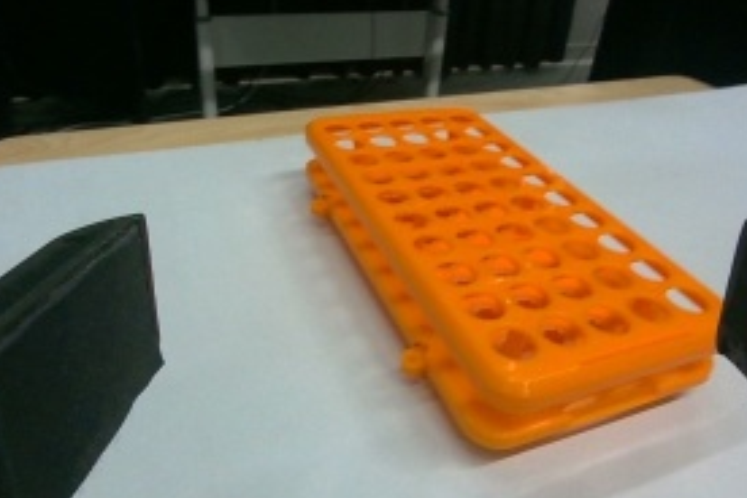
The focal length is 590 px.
Operator: Please tell me how long the orange rack @ <556, 320> is. Answer in cm. Digits only.
Robot: 22.6
